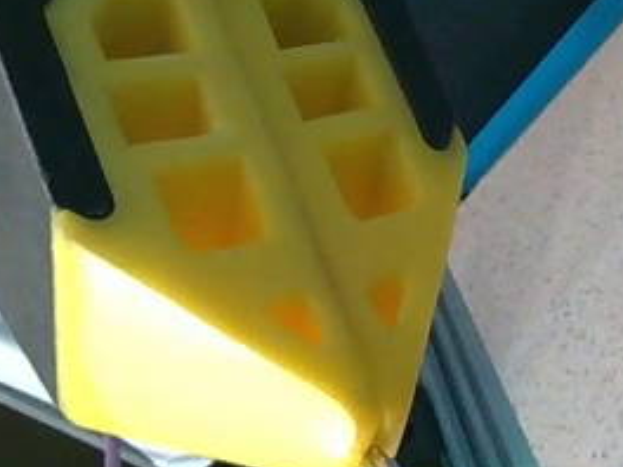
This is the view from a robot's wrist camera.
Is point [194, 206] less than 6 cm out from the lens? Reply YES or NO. NO
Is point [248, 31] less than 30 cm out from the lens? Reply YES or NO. YES
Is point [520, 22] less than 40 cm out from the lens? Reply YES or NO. NO
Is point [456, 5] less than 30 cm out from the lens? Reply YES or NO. NO
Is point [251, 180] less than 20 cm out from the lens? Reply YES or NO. YES
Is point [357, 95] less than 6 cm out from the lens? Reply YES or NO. NO
